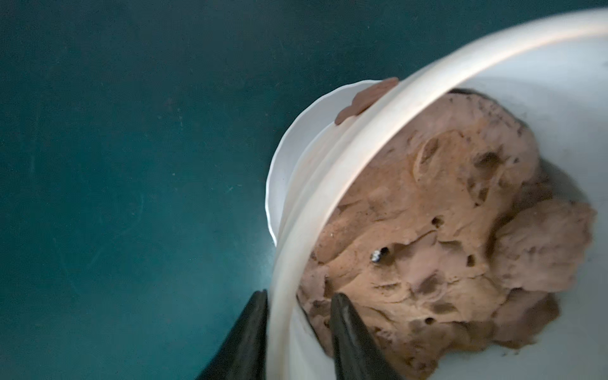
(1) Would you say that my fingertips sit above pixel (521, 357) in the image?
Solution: Yes.
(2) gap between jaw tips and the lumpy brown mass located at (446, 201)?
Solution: 8.8 cm away.
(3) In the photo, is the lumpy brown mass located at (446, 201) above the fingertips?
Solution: Yes.
